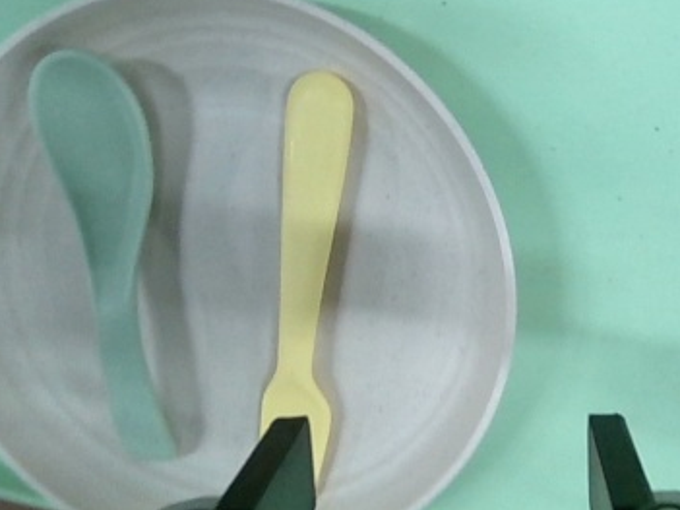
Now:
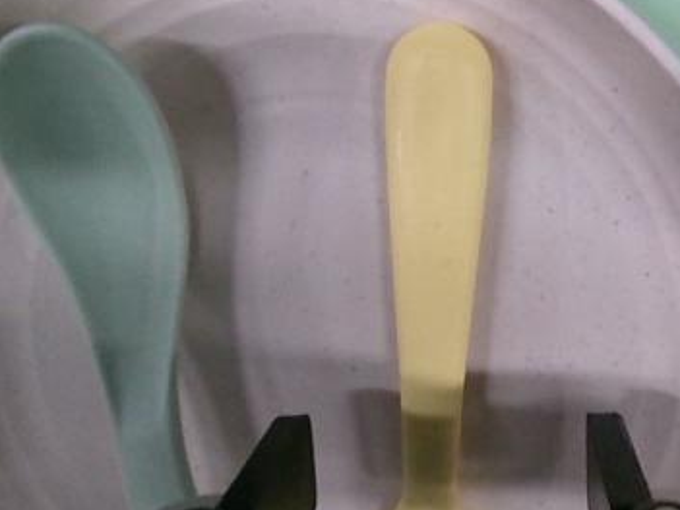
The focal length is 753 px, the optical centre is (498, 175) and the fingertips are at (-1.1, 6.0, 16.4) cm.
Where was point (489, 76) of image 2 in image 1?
[351, 110]
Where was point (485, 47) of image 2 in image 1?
[351, 90]
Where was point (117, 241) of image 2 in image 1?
[107, 188]
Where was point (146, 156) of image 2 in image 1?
[130, 137]
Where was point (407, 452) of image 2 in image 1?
[281, 343]
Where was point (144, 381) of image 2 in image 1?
[116, 278]
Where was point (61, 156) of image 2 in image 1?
[76, 133]
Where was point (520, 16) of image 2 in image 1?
[372, 75]
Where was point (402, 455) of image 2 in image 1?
[278, 343]
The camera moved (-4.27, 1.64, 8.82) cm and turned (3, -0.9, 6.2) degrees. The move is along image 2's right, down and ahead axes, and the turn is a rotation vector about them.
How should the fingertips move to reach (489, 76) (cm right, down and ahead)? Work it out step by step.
Match in image 1: (351, 110)
Lens distortion: small
Corrected for the turn = (351, 110) rotated by (-3, 0.9, -6.2) degrees = (360, 165)
Shift in x = 360 - 489 = -129 px
Pixels from centre = 360 - 498 = -138 px
Depth = (focal length * move right - pixels from centre * move ahead) / shift = (753 * (-4.27) - (-138) * 8.82) / (-129) = (-3215.31 - (-1217.16)) / (-129) = -1998.15 / (-129) = 15.5 cm
Right of the camera = (x - centre x) * depth / focal length = (489 - 498) * 15.5 / 753 = -0.2 cm
Down from the camera = (y - centre y) * depth / focal length = (76 - 175) * 15.5 / 753 = -2.0 cm
From the fingertips = (right, down, depth) - fingertips = (-0.2, -2.0, 15.5) - (-1.1, 6.0, 16.4) = (0.9, -8.0, -0.9) cm
Between the fingers? no
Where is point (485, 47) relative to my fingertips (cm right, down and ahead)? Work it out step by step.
Match in image 1: (351, 90)
Lens distortion: small
Corrected for the turn = (351, 90) rotated by (-3, 0.9, -6.2) degrees = (358, 145)
Shift in x = 358 - 485 = -127 px
Pixels from centre = 358 - 498 = -140 px
Depth = (focal length * move right - pixels from centre * move ahead) / shift = (753 * (-4.27) - (-140) * 8.82) / (-127) = (-3215.31 - (-1234.8)) / (-127) = -1980.51 / (-127) = 15.6 cm
Right of the camera = (x - centre x) * depth / focal length = (485 - 498) * 15.6 / 753 = -0.3 cm
Down from the camera = (y - centre y) * depth / focal length = (47 - 175) * 15.6 / 753 = -2.7 cm
From the fingertips = (right, down, depth) - fingertips = (-0.3, -2.7, 15.6) - (-1.1, 6.0, 16.4) = (0.8, -8.7, -0.8) cm
Between the fingers? no
